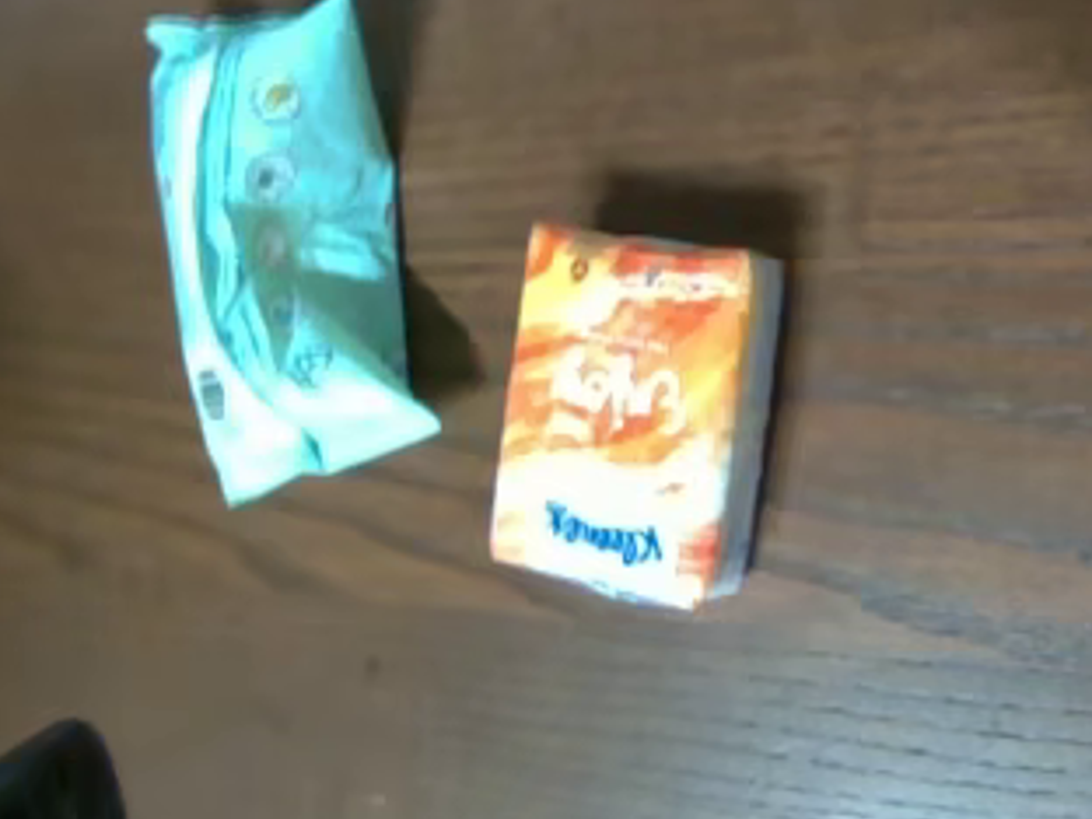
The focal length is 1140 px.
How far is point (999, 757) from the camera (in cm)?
22.7
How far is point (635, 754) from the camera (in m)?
0.264
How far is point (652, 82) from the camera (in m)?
0.262
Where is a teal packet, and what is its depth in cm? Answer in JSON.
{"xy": [274, 173], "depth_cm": 27.0}
